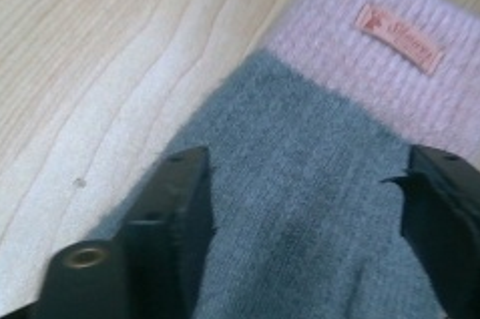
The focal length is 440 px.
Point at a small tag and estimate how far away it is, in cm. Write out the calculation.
Position in the image: (380, 23)
Endpoints: (362, 11), (439, 63)
Size in pixels = sqrt((439 - 362)**2 + (63 - 11)**2) = 93 px
True size ~ 3.2 cm
Distance = focal length * true size / size in pixels = 440 * 3.2 / 93 = 15.1 cm
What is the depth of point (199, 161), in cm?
9.6
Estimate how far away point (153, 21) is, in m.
0.184
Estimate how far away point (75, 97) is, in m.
0.169
